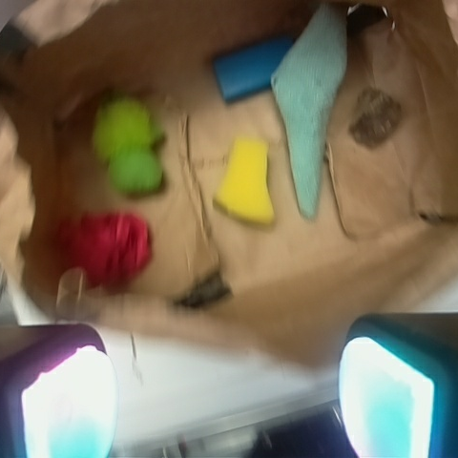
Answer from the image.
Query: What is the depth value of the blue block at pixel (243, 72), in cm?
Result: 23.6 centimetres
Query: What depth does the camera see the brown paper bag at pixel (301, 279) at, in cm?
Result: 24.5 centimetres
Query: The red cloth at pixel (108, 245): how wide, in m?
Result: 0.060 metres
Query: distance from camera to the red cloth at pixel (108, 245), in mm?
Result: 217 millimetres
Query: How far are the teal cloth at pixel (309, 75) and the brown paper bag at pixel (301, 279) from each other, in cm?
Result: 14.8 centimetres
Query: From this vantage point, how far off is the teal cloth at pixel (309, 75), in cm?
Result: 21.4 centimetres
